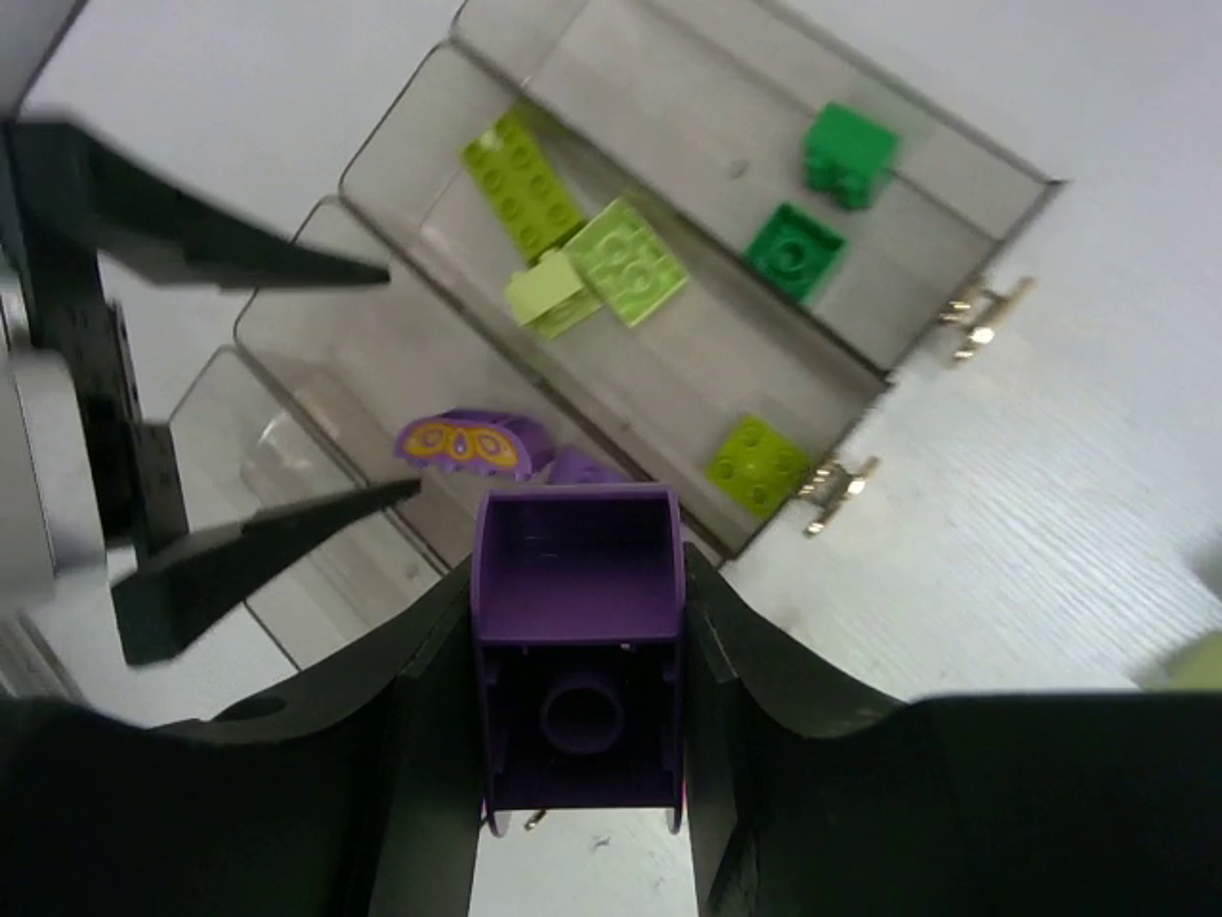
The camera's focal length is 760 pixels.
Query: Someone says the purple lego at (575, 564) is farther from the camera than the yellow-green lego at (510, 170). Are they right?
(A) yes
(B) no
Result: B
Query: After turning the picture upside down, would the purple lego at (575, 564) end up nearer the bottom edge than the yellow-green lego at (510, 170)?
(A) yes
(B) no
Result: B
